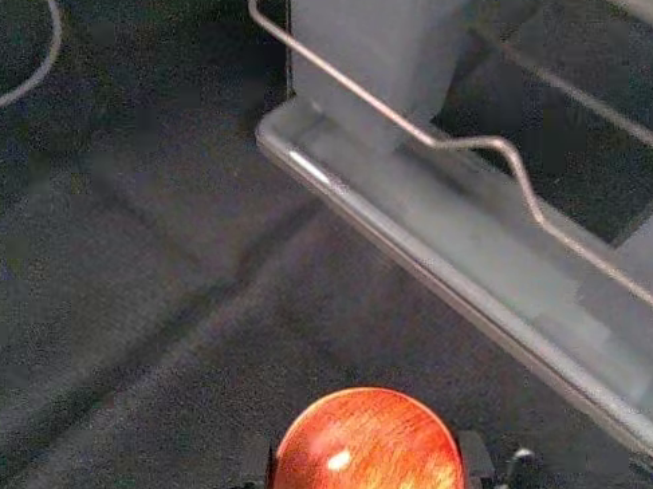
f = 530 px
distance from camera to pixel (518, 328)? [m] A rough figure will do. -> 0.23 metres
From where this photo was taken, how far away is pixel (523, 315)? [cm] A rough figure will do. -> 23 centimetres
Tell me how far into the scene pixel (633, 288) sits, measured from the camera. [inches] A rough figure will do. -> 7 inches
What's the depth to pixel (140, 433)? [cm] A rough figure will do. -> 22 centimetres
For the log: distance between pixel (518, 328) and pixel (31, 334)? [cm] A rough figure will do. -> 22 centimetres
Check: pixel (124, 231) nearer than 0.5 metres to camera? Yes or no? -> yes
